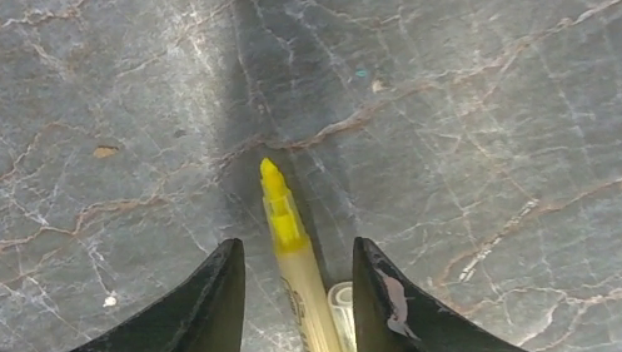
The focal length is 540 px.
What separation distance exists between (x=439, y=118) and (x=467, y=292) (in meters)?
0.057

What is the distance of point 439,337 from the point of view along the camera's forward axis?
0.270 ft

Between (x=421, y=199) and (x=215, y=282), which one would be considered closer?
(x=215, y=282)

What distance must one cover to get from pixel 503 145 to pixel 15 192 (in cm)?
13.6

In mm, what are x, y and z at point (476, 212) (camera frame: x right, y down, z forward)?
(47, 10, 154)

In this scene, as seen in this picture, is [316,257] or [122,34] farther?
[316,257]

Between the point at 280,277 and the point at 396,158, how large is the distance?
0.050m

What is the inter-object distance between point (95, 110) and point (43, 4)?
0.028 meters

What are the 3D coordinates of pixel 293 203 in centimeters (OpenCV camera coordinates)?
(-0.5, 0.8, 15.0)

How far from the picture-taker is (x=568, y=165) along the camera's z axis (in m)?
0.148

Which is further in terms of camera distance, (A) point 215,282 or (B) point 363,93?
(B) point 363,93

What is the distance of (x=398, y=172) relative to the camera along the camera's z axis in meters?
0.149

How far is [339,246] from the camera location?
0.159 meters

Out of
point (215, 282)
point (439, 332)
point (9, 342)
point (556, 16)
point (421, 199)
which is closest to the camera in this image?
point (439, 332)

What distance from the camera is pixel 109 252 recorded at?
0.160 metres

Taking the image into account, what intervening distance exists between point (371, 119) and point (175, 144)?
0.053 metres

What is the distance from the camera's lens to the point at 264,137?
0.145 m

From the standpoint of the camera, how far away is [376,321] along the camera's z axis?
0.306 ft

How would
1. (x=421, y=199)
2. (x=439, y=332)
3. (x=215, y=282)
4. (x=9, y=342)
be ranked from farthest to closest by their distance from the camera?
(x=9, y=342) → (x=421, y=199) → (x=215, y=282) → (x=439, y=332)

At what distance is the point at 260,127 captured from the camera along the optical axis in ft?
0.471

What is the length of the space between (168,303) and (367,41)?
7.8 cm

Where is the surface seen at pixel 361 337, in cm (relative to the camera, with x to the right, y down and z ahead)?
(1.1, 3.6, 12.1)

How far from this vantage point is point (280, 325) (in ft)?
0.559
